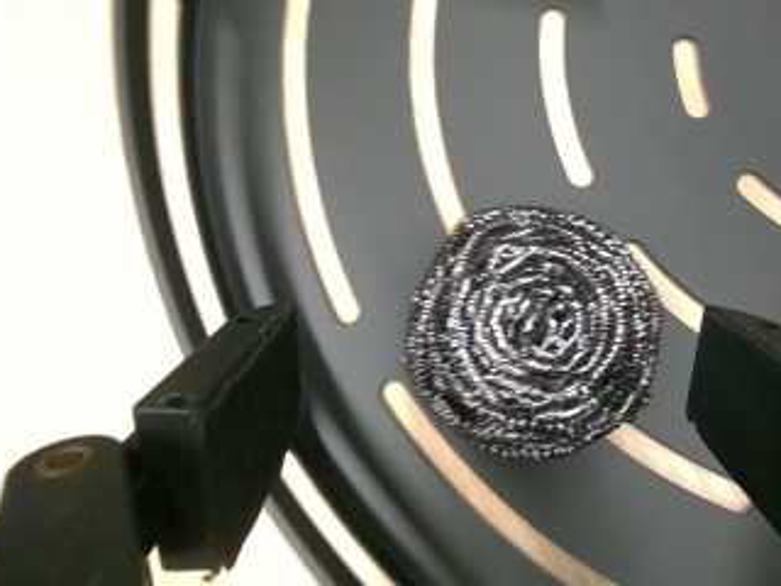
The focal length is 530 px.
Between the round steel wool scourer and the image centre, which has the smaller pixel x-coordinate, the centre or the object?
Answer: The centre
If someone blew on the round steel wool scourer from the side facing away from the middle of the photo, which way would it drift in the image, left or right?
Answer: Left
